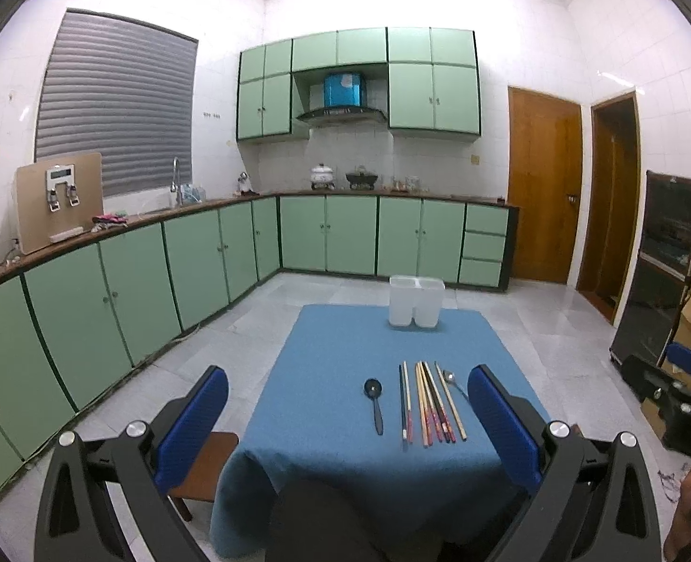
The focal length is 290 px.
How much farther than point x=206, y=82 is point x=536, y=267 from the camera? Close to 2 feet.
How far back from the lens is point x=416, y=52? Approximately 6 feet.
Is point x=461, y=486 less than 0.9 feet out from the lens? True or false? False
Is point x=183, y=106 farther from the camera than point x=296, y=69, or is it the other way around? It's point x=296, y=69.
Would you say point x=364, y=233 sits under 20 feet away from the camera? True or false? True
